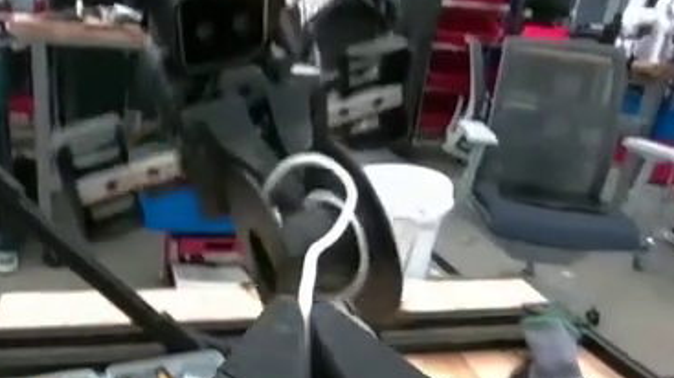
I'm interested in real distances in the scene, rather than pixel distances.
- point-to-point distance point (469, 311)–point (184, 210): 139 cm
- point (291, 211) depth from viewpoint: 23 cm
- distance from camera to point (184, 210): 199 cm
- distance between point (636, 305) and point (673, 351): 36 cm
- point (652, 105) distance from lens: 327 cm
- Euclidean distance point (652, 105) to point (291, 211): 345 cm
